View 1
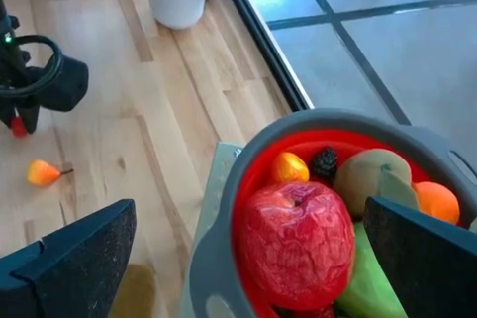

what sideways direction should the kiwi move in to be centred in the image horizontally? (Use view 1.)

left

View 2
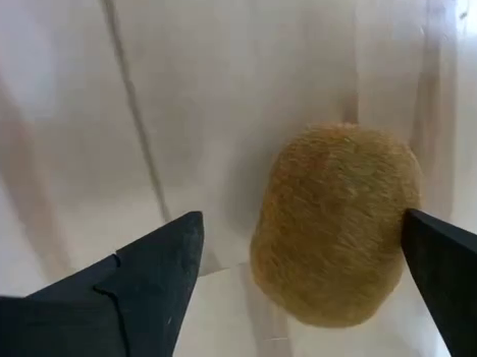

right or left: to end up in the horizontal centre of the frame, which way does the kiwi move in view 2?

left

